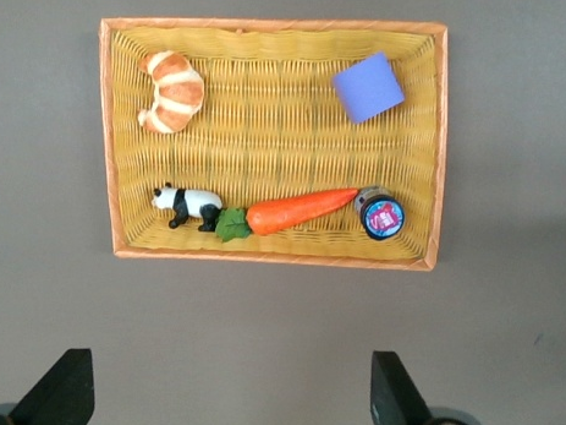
Give me the width of the yellow basket @ <270, 136>, please.
approximately 28.1 cm

Estimate the physical length of the yellow basket @ <270, 136> from the picture.
approximately 40.1 cm

